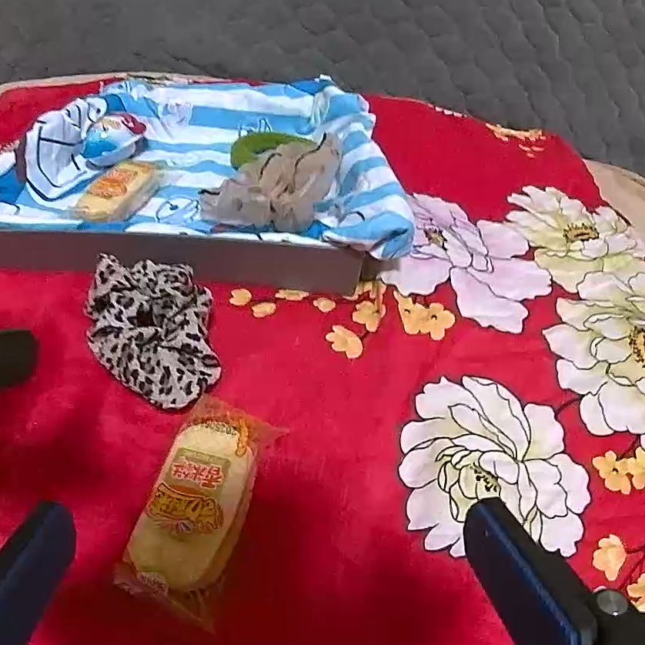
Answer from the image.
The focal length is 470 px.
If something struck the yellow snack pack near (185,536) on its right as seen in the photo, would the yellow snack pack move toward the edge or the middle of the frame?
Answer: The edge.
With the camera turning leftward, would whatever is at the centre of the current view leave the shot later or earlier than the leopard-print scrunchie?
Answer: Earlier.
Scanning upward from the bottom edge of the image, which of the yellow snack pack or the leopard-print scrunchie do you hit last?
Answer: The leopard-print scrunchie.
